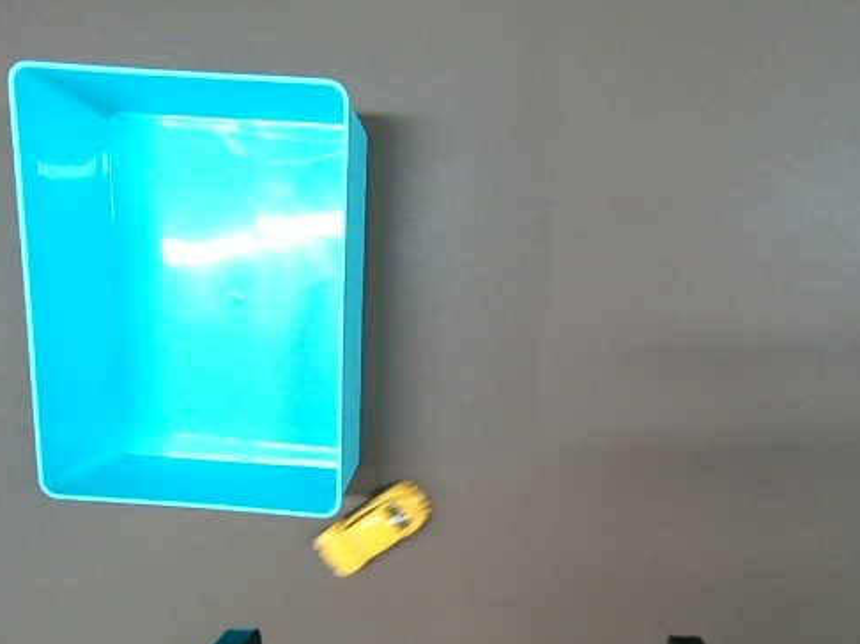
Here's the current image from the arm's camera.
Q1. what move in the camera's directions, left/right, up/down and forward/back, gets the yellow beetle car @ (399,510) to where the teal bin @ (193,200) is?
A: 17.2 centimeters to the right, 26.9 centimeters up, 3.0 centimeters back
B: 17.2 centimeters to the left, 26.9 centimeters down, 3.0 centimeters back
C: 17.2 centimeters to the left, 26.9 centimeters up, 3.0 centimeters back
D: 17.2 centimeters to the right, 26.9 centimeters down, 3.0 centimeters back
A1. C: 17.2 centimeters to the left, 26.9 centimeters up, 3.0 centimeters back

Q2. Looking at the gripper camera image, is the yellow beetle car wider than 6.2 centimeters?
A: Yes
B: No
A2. B: No

